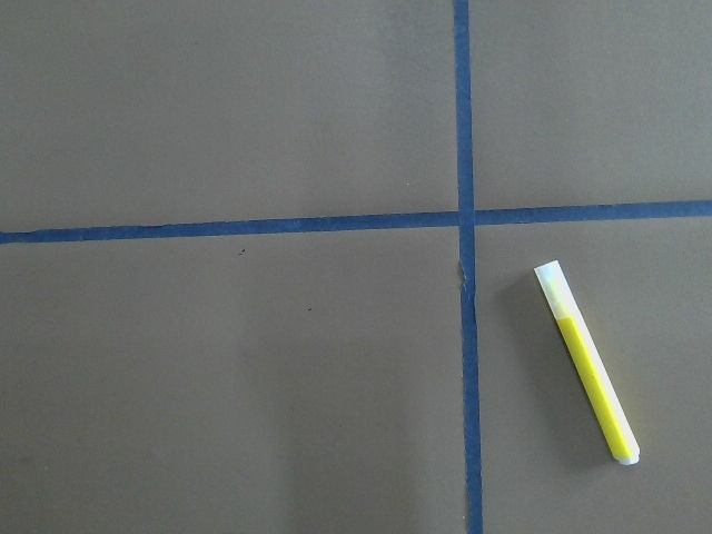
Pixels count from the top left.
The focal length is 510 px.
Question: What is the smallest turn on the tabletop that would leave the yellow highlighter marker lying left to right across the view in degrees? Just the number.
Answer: 69

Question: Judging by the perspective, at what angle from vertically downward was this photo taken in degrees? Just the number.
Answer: 9

